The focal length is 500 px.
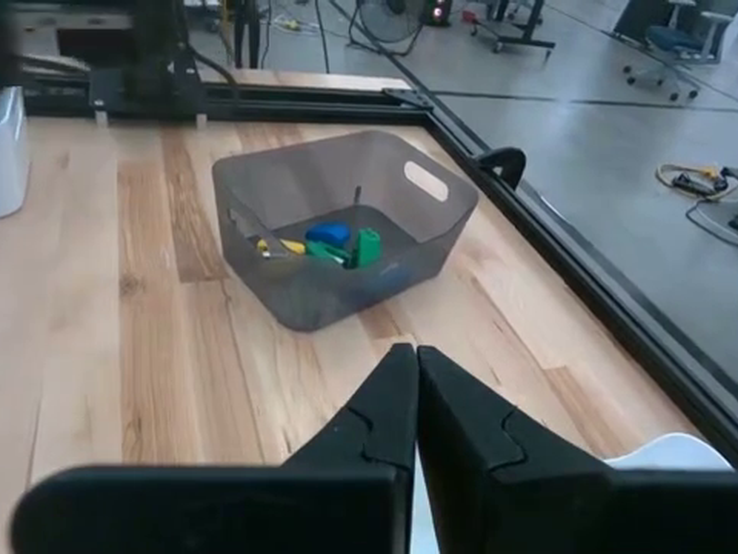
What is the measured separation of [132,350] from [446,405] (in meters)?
0.317

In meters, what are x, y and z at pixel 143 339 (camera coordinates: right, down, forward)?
(-0.157, 0.043, 0.347)

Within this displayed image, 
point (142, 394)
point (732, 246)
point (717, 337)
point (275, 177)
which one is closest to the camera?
point (142, 394)

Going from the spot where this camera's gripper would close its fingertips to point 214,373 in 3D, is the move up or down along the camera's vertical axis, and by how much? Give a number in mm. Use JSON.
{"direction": "down", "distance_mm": 46}

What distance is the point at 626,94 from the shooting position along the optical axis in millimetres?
4270

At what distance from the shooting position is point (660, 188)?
9.807ft

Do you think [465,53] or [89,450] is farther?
[465,53]

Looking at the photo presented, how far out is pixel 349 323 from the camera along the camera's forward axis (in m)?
0.398

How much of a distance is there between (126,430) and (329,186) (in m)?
0.287

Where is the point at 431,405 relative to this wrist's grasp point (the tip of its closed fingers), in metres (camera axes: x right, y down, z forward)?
(0.000, 0.002, -0.028)

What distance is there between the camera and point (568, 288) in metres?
0.495

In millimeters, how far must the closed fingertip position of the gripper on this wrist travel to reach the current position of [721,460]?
247

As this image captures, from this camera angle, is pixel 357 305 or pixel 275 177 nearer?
pixel 357 305

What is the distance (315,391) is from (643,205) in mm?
2945

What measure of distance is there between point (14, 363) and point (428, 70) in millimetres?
3961

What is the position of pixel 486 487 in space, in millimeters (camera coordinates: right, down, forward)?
(14, 25, 59)

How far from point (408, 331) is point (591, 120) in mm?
3794

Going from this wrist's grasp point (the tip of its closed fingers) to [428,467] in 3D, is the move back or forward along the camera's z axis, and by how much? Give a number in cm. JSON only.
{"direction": "back", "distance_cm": 2.3}

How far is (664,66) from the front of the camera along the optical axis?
195.31 inches

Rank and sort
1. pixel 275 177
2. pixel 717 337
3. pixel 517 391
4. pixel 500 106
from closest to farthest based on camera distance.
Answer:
pixel 517 391 → pixel 275 177 → pixel 717 337 → pixel 500 106

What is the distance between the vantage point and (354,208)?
0.522 m

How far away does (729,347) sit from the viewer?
1974mm

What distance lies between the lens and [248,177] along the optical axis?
0.414 m

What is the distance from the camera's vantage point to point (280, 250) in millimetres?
346

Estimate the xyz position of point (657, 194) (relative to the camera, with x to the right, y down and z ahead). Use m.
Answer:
(1.689, -0.482, 2.924)

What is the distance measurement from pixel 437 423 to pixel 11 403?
31.3 centimetres
